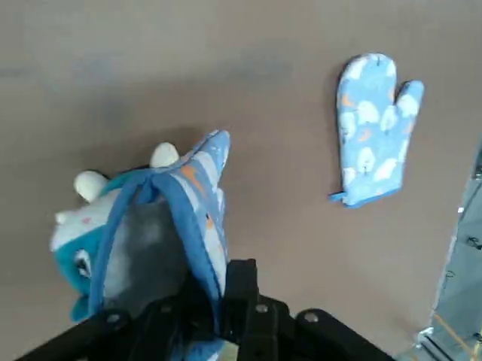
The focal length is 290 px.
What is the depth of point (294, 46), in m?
0.407
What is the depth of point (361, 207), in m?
0.574
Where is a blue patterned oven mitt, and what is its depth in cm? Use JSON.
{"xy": [375, 125], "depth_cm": 48.6}
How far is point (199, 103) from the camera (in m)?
0.395
